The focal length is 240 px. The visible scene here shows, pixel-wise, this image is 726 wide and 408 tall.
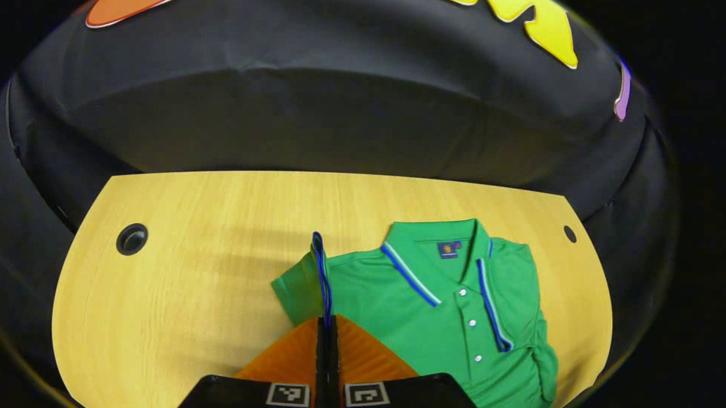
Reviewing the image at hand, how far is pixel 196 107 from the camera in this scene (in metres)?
0.222

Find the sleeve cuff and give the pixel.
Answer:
[321, 266]

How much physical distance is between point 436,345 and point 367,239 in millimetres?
161

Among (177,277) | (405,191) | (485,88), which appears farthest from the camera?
(405,191)

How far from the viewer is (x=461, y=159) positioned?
0.373 m

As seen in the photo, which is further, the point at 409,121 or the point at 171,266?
the point at 409,121

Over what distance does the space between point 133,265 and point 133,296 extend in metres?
0.045

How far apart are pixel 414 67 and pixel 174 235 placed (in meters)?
0.367

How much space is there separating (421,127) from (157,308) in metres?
0.407

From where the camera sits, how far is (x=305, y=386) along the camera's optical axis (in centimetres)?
5.6

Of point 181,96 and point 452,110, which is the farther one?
point 452,110

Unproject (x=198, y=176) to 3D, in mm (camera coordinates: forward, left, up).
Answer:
(298, 245, 53)

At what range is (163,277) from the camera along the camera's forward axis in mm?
177

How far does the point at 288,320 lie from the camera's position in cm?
18.9

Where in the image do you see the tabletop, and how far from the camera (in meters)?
[190,285], 0.183 meters

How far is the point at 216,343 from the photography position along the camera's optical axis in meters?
0.149

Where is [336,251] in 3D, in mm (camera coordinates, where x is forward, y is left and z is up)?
(263, 30, -60)

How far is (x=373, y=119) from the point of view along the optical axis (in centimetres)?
29.5

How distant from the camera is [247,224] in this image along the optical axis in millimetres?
259
